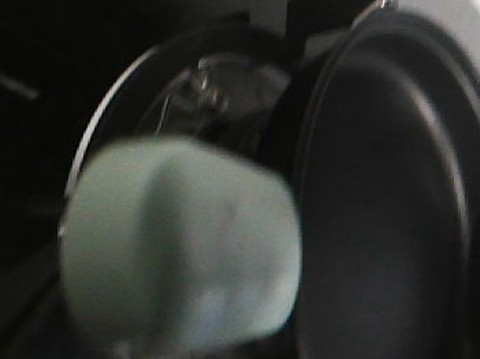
Q: Is the breadth of the pale green handle near x=182, y=249 smaller than 1 centimeter? Yes or no?
A: No.
